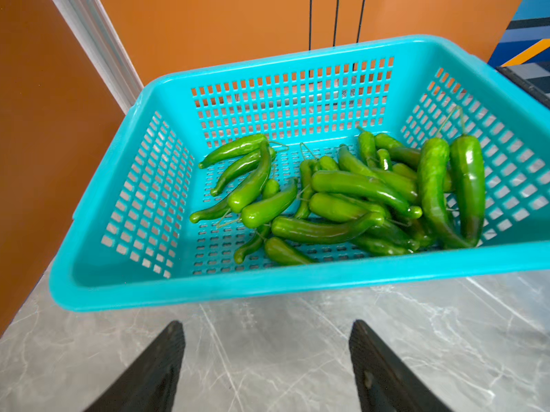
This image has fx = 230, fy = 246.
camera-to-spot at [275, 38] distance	14.3 inches
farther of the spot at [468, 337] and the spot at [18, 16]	the spot at [18, 16]
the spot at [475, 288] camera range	8.3 inches
